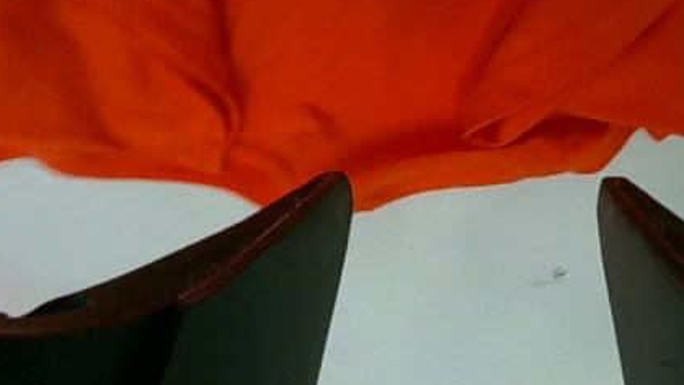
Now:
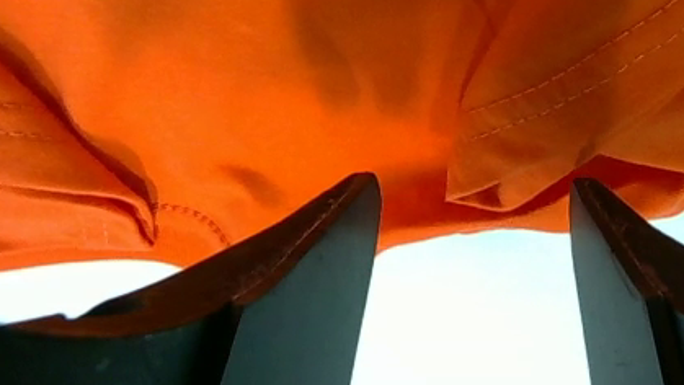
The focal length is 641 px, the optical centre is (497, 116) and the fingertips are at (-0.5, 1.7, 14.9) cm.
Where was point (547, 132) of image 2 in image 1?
[538, 81]
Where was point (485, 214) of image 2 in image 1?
[484, 148]
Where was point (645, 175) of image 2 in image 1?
[582, 126]
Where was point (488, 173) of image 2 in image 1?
[498, 109]
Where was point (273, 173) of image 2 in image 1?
[340, 113]
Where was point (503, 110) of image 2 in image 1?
[514, 66]
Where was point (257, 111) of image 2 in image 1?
[346, 60]
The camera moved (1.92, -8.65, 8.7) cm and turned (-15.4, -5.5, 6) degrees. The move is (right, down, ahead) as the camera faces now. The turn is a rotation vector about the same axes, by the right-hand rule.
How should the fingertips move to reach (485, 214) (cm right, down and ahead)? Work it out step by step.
Match in image 1: (484, 148)
Lens distortion: small
With the camera's turn undone = (484, 148) rotated by (15.4, 5.5, -6) degrees = (541, -29)
Parallax in y = -29 - 214 = -243 px
Pixels from centre = -29 - 116 = -145 px
Depth = (focal length · move down - pixels from centre · move ahead) / parallax = (641 · (-8.65) - (-145) · 8.7) / (-243) = (-5544.65 - (-1261.5)) / (-243) = -4283.15 / (-243) = 17.6 cm
Right of the camera = (x - centre x) · depth / focal length = (485 - 497) · 17.6 / 641 = -0.3 cm
Down from the camera = (y - centre y) · depth / focal length = (214 - 116) · 17.6 / 641 = 2.7 cm
Offset = (right, down, depth) - fingertips = (-0.3, 2.7, 17.6) - (-0.5, 1.7, 14.9) = (0.2, 1.0, 2.7) cm
Between the fingers? no
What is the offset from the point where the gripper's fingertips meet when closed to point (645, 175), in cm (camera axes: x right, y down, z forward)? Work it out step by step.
Match in image 1: (582, 126)
Lens distortion: small
With the camera's turn undone = (582, 126) rotated by (15.4, 5.5, -6) degrees = (641, -64)
Parallax in y = -64 - 175 = -239 px
Pixels from centre = -64 - 116 = -180 px
Depth = (focal length · move down - pixels from centre · move ahead) / parallax = (641 · (-8.65) - (-180) · 8.7) / (-239) = (-5544.65 - (-1566)) / (-239) = -3978.65 / (-239) = 16.6 cm
Right of the camera = (x - centre x) · depth / focal length = (645 - 497) · 16.6 / 641 = 3.8 cm
Down from the camera = (y - centre y) · depth / focal length = (175 - 116) · 16.6 / 641 = 1.5 cm
Offset = (right, down, depth) - fingertips = (3.8, 1.5, 16.6) - (-0.5, 1.7, 14.9) = (4.3, -0.2, 1.7) cm
Between the fingers? maybe
